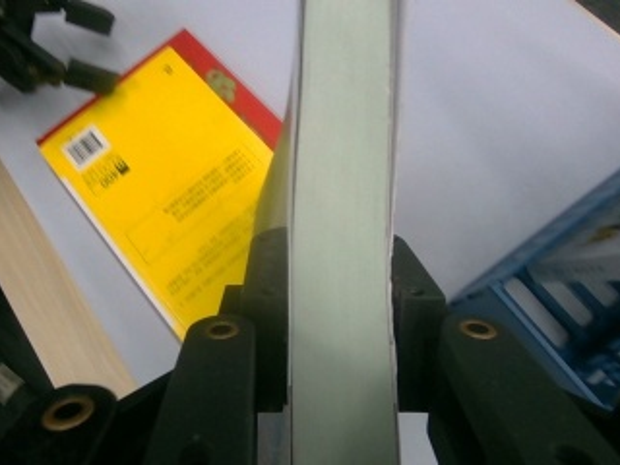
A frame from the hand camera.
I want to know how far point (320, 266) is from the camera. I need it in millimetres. ~70 mm
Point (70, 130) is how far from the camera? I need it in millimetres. ~348 mm
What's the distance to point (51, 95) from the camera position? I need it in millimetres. ~388 mm
